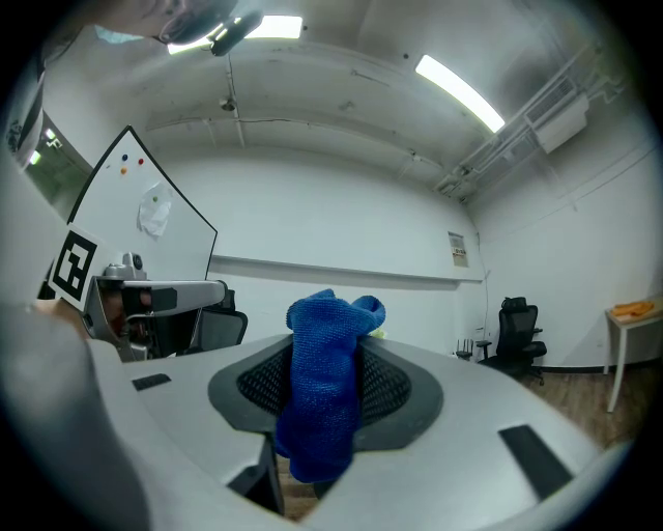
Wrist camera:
- please estimate depth for the spot at (x=285, y=170)
- 1.74 metres.
- In this picture, how far from the camera is the spot at (x=404, y=173)?
- 2.16 metres.
- Estimate depth: the spot at (x=445, y=262).
- 1.88 metres.
